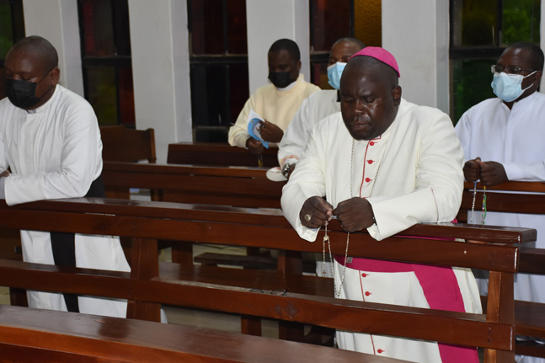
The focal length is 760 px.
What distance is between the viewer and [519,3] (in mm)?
7104

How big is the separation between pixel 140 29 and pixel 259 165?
3.51m

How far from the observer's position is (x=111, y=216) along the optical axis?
3728 mm

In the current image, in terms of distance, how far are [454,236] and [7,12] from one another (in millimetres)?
8813

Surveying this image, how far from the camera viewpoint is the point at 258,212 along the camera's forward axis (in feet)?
11.3

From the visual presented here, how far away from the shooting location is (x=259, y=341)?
202cm

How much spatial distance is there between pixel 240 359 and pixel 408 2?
19.6 feet

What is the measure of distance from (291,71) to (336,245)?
3.29m

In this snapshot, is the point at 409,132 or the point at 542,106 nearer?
the point at 409,132

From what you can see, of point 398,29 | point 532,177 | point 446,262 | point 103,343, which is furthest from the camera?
point 398,29

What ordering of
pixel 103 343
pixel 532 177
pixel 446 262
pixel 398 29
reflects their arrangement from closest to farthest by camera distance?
pixel 103 343, pixel 446 262, pixel 532 177, pixel 398 29

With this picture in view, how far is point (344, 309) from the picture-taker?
121 inches

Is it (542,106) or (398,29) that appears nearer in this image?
(542,106)

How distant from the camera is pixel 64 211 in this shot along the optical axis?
13.1 ft

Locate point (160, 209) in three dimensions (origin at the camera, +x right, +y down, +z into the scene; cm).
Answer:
(-53, 13, 361)

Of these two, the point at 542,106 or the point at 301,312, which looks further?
the point at 542,106

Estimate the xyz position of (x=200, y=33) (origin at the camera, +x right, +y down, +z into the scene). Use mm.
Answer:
(-845, -1750, 8952)

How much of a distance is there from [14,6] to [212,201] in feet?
19.0

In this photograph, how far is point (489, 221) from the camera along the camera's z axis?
4797mm

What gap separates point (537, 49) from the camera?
4898mm

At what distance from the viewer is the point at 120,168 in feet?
18.8

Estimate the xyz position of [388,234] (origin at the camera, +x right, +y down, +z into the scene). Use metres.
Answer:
(0.45, 0.21, 2.96)

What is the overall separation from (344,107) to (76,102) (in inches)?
74.6
